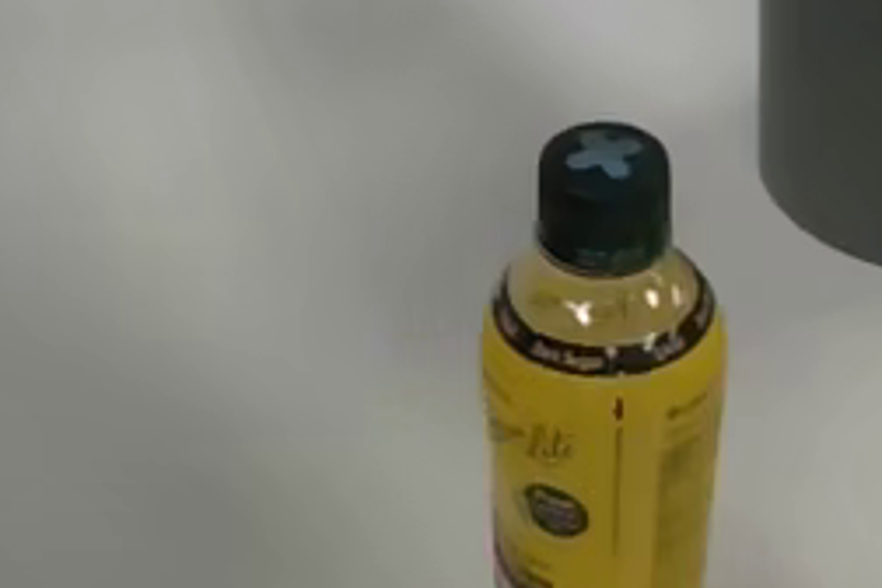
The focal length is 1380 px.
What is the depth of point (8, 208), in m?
0.629
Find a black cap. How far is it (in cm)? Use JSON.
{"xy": [593, 201], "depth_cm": 30.3}
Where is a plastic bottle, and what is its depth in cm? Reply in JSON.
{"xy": [607, 369], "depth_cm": 32.4}
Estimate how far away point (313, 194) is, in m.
0.638
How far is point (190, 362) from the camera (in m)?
0.562
